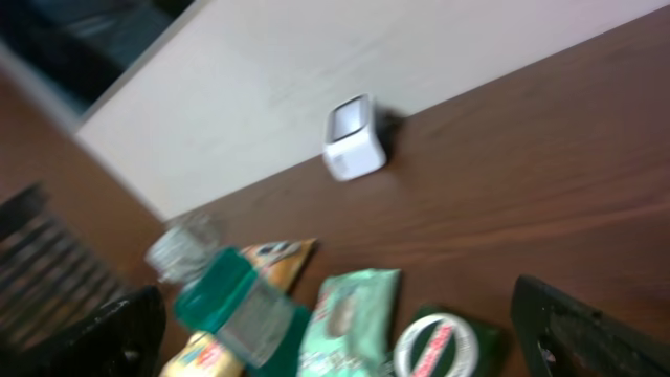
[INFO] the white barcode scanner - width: 88 mm
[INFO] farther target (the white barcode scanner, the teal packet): the white barcode scanner
